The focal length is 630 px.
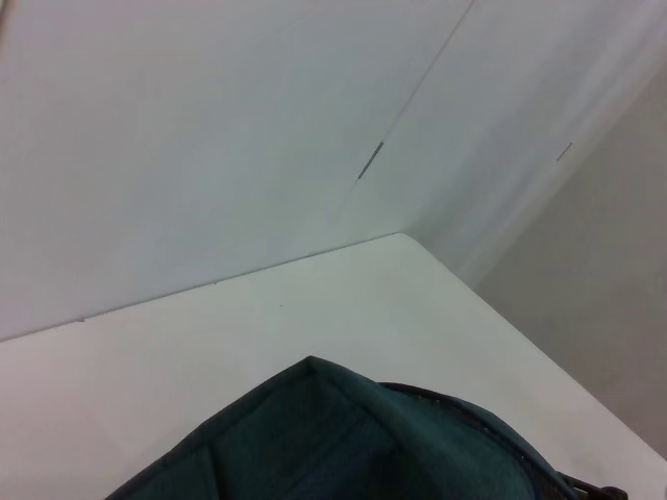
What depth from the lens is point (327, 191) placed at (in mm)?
586

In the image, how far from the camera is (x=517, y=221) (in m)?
1.491

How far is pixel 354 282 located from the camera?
2.249 ft

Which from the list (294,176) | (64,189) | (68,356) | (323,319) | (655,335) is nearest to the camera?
(64,189)

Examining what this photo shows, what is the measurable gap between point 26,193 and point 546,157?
3.434 ft

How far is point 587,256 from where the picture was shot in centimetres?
165.3

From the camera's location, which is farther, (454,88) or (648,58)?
(648,58)

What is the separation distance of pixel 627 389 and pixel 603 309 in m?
0.219

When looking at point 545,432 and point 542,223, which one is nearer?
point 545,432

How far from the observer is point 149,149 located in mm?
368

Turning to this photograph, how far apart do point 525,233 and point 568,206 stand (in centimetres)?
13.1

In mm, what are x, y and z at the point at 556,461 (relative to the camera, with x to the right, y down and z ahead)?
(221, 202, 619)

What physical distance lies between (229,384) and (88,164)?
0.203 m

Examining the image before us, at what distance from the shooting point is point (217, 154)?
41.9 cm

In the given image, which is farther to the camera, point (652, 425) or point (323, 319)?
point (652, 425)

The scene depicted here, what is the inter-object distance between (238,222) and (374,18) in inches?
7.28

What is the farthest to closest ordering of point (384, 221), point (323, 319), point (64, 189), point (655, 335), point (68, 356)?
point (655, 335) → point (384, 221) → point (323, 319) → point (68, 356) → point (64, 189)

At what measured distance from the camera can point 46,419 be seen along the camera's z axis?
14.64 inches

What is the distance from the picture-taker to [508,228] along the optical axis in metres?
1.474

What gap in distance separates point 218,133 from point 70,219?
0.104 meters

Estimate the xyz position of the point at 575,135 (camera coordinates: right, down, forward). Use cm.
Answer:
(48.6, -23.0, 125.2)

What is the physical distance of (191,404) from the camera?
437 mm

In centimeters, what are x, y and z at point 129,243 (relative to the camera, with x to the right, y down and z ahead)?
(-13.0, -0.7, 42.0)
